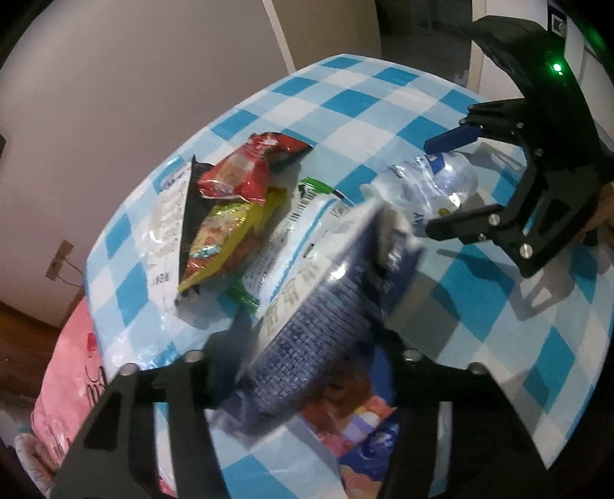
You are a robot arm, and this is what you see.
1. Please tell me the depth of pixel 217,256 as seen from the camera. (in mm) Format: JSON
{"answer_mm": 144}
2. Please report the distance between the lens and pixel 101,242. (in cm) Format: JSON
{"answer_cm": 25.8}
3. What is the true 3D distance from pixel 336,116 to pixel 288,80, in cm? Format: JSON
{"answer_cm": 15.9}
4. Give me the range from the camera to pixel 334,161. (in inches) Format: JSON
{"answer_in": 8.2}
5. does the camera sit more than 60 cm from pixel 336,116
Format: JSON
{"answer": false}
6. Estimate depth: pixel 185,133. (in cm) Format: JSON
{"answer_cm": 106.6}
